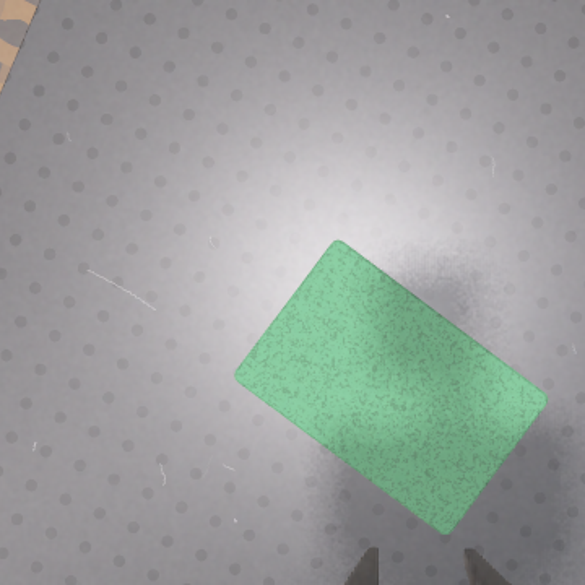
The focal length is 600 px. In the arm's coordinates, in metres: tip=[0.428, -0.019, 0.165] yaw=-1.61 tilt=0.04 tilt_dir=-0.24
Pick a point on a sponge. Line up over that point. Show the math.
Sponge: at (390, 387)
Going straight down, the gripper lands at: (399, 437)
Offset right in the picture ≈ -0.004 m
Offset up in the picture ≈ 0.020 m
Picture right, in the arm's axes = (cos(yaw), sin(yaw)) = (cos(-1.61), sin(-1.61)) = (-0.039, -0.999)
Picture up, in the arm's axes = (-sin(yaw), cos(yaw)) = (0.999, -0.039)
Move = offset right × picture right + offset up × picture up = -0.004 × (-0.039, -0.999) + 0.020 × (0.999, -0.039) = (0.020, 0.003) m
New position = tip + move = (0.428, -0.019) + (0.020, 0.003) = (0.448, -0.016) m
Distance to move = √(0.020² + 0.003²) = 0.02022 m
Already lined up (within 0.02 m)? 0.02022 ≥ 0.02, so no
